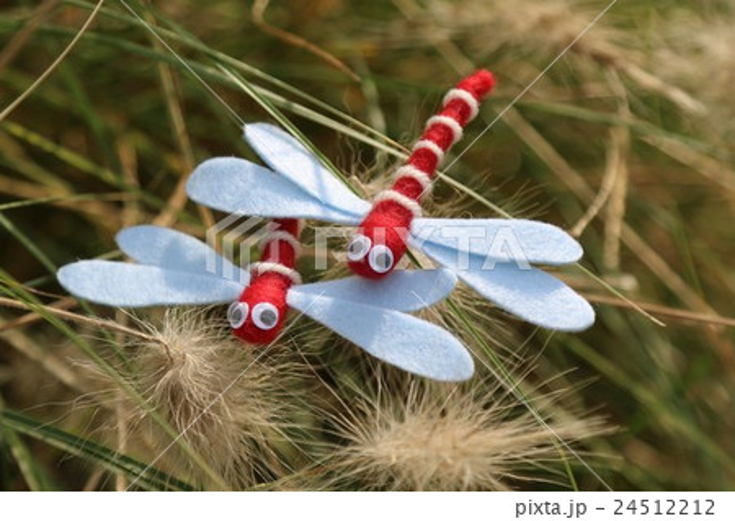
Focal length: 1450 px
Q1. In this image, is the dragonfly head seen at column 258, row 312 over 0.2 metres away from the camera?
A. No B. Yes
A1. B

Q2. From where this photo was taken, how far away is the felt dragonfly mascot seen at column 280, row 291?
A. 0.375 metres B. 0.185 metres C. 0.761 metres D. 1.543 metres
A2. A

Q3. What is the direct line distance between the felt dragonfly mascot seen at column 280, row 291 and the spot at column 500, row 244?
A. 0.122 metres B. 0.058 metres
A3. B

Q4. Check if the spot at column 500, row 244 is closer to camera than the spot at column 575, row 366.
A. No B. Yes
A4. B

Q5. What's the depth to the light blue felt wing seen at column 391, row 335?
A. 0.669 metres B. 1.222 metres C. 0.201 metres D. 0.366 metres
A5. D

Q6. Let me know the depth of the white fluffy grass plume seen at column 449, row 441.
A. 0.378 metres B. 0.719 metres C. 0.199 metres D. 0.104 metres
A6. A

Q7. If I'm looking through this camera, how far away is the spot at column 376, row 289?
A. 0.540 metres B. 0.376 metres
A7. B

Q8. What's the camera's distance to the spot at column 286, row 149?
A. 0.391 metres B. 0.264 metres
A8. A

